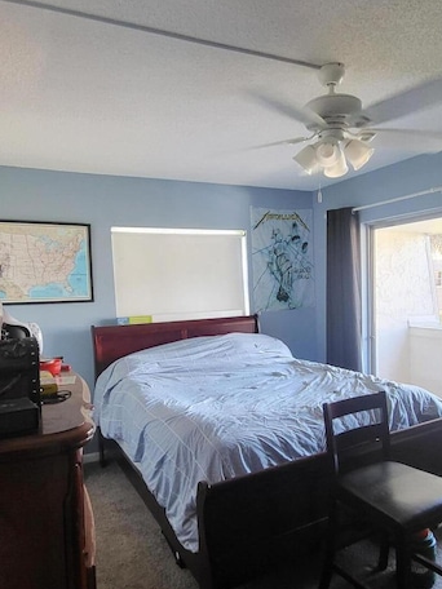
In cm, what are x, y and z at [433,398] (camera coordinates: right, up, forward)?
(135, -66, 262)

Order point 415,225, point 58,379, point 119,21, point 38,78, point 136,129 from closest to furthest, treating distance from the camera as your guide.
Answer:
point 58,379 < point 119,21 < point 38,78 < point 136,129 < point 415,225

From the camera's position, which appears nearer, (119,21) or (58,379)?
(58,379)

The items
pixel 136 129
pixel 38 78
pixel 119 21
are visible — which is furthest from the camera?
pixel 136 129

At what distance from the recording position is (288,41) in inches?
73.7

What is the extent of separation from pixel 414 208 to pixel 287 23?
95.0 inches

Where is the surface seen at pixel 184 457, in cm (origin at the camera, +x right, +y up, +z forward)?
(-17, -79, 206)

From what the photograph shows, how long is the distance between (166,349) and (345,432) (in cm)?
198

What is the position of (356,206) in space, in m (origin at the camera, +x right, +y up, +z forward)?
(1.35, 0.87, 4.24)

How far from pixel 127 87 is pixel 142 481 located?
7.26 feet

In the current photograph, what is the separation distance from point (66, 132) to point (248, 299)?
2.31 m

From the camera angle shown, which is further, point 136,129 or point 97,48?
point 136,129

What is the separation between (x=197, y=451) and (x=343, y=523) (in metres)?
0.82

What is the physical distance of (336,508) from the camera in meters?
1.92

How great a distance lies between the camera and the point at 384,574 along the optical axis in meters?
2.08

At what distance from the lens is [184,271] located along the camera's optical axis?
4.26 m

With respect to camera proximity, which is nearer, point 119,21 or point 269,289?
point 119,21

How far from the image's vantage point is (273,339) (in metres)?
4.13

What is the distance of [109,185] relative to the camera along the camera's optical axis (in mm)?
3912

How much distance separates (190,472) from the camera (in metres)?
1.98

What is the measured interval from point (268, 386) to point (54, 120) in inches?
85.7

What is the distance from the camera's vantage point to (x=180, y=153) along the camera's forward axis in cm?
336

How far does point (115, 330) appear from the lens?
3822 millimetres
